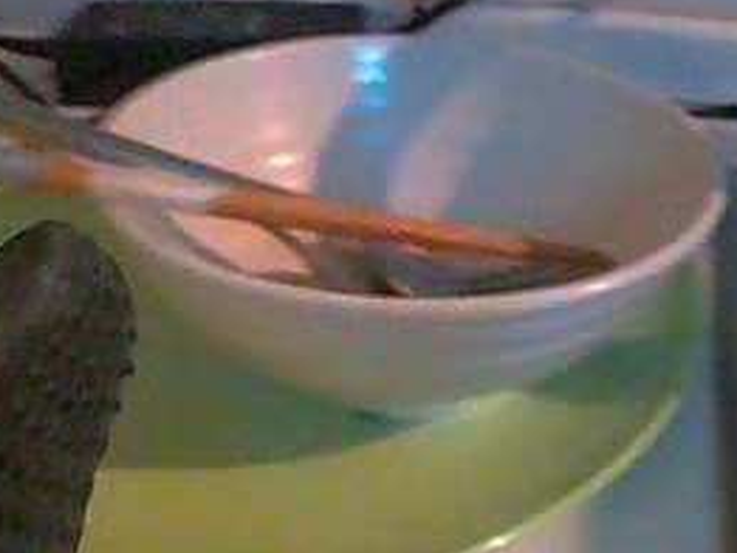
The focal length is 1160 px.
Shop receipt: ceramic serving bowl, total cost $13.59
In this picture, how far from the camera is the green plate at x=328, y=492? 27.5 centimeters.
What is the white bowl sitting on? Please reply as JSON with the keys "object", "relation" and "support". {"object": "white bowl", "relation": "on", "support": "green plate"}
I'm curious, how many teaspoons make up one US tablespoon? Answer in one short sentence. One US tablespoon equals three teaspoons.
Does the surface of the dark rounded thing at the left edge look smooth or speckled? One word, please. Speckled
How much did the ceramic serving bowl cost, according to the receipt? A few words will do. It cost $13.59
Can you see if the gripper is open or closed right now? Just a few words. Can't tell from this view
